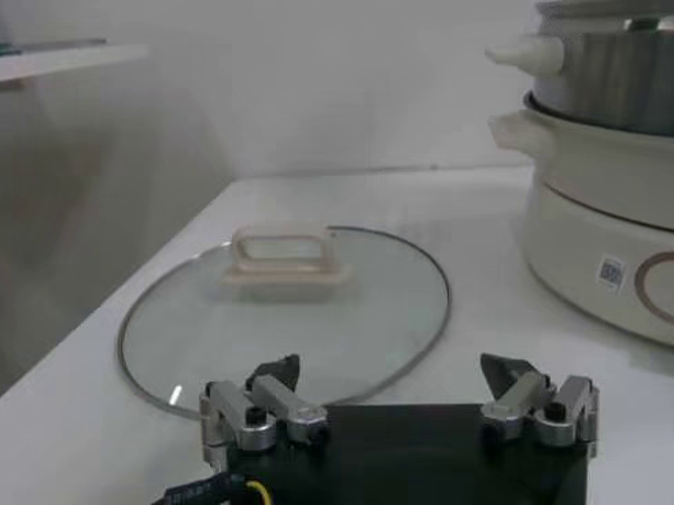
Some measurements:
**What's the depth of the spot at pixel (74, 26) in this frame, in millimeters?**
688 mm

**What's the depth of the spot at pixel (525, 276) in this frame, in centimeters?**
40.4 cm

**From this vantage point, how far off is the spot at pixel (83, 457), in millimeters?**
280 mm

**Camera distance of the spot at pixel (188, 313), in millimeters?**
408 mm

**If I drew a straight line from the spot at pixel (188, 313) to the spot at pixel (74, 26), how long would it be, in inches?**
21.3 in

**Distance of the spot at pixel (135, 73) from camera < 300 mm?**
Nope

